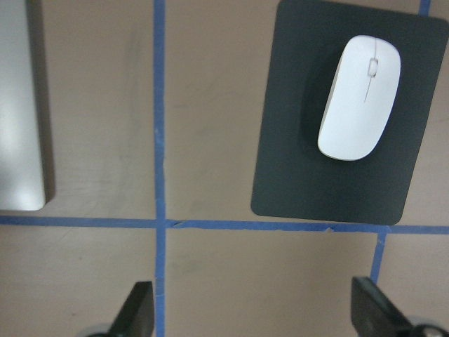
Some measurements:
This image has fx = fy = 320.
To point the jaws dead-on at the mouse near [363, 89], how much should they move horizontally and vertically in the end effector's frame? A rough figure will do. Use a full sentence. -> In the plane normal to the approach direction, the tool must move to align with the mouse near [363, 89] by 11 centimetres to the right and 12 centimetres up.
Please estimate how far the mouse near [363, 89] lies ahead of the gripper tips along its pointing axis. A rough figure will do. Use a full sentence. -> Measured along the approach axis, the fingertips are short of the mouse near [363, 89] by 14 centimetres.
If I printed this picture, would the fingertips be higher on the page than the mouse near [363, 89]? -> No.
